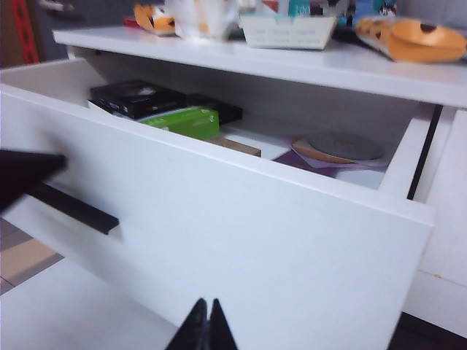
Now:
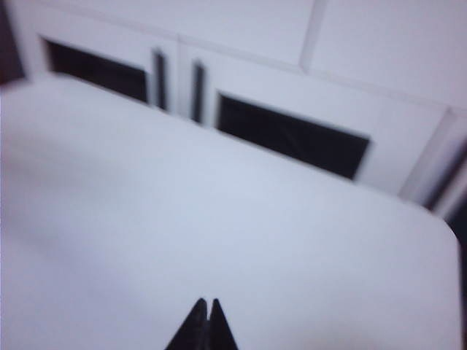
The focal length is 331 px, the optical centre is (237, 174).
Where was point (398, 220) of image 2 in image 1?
out of view
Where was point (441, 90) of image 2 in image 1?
out of view
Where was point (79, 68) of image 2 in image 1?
hidden
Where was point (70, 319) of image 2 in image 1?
out of view
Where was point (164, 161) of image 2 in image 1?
out of view
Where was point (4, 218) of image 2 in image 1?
out of view
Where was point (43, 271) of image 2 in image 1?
out of view
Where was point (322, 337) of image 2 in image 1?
out of view
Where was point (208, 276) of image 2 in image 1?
out of view
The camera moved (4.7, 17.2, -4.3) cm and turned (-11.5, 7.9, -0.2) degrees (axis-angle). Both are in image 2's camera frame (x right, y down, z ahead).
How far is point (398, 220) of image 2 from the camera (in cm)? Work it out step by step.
In image 1: out of view, so can't triangulate
Estimated depth ≈ 42.7 cm
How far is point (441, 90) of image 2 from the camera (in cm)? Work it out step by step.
In image 1: out of view, so can't triangulate
Estimated depth ≈ 41.2 cm
